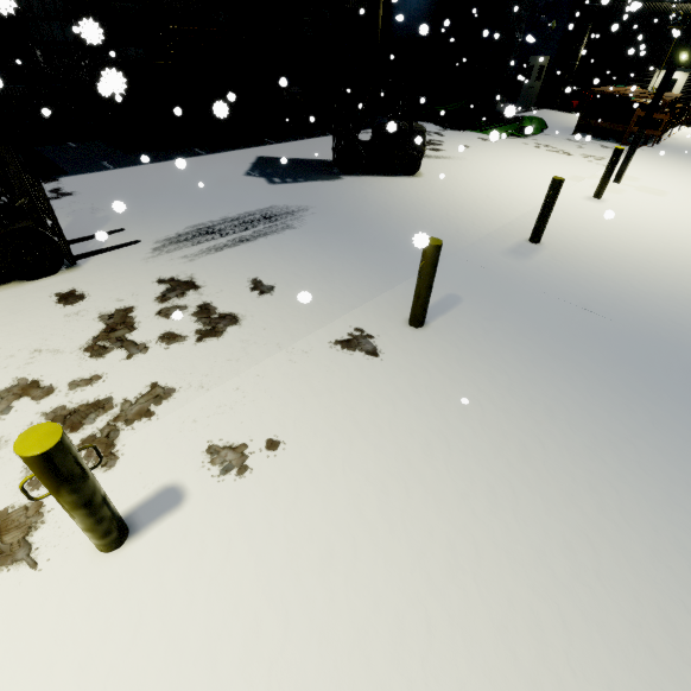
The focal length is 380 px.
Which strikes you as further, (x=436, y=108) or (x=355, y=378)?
(x=436, y=108)

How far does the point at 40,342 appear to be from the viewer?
4523 millimetres

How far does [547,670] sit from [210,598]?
2133 millimetres

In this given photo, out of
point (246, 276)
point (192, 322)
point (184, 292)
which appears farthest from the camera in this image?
point (246, 276)

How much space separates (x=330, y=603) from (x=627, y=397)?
12.3 feet

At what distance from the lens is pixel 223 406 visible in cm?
373

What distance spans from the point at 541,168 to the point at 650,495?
39.0 ft

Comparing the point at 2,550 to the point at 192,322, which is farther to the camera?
the point at 192,322

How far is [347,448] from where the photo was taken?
11.3 ft

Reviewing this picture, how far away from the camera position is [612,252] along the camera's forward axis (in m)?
7.02

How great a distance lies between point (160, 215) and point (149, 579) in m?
6.85

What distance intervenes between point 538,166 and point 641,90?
903 cm

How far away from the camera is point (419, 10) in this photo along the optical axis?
63.9 ft

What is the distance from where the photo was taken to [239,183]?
9237mm

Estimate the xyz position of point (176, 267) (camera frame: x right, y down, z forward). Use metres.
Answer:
(-2.66, -1.22, 6.00)

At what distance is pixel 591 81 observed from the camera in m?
22.1

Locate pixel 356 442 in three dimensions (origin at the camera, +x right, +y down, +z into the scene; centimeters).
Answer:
(10, 88, 349)

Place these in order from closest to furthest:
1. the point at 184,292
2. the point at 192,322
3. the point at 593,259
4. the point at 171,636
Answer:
1. the point at 171,636
2. the point at 192,322
3. the point at 184,292
4. the point at 593,259

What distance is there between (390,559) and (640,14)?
29.5m

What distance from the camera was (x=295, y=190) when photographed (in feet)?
29.7

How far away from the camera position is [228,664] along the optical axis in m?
2.27

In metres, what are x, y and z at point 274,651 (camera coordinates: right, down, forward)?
(-0.43, 1.84, 2.32)

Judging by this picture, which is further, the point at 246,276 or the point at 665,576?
the point at 246,276
